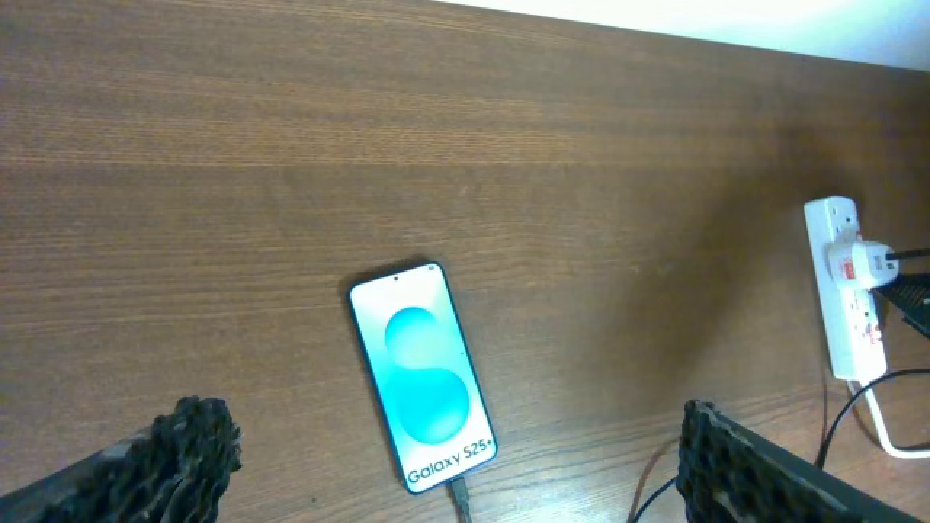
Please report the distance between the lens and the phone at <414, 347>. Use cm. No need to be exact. 35 cm
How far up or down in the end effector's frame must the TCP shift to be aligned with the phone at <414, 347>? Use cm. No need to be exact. 14 cm down
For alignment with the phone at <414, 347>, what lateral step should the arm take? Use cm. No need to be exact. 4 cm left
